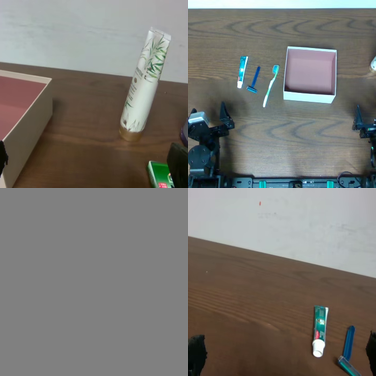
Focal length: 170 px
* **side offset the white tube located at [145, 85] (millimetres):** right by 97
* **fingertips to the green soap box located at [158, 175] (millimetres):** 208
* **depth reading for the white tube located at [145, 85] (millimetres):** 272
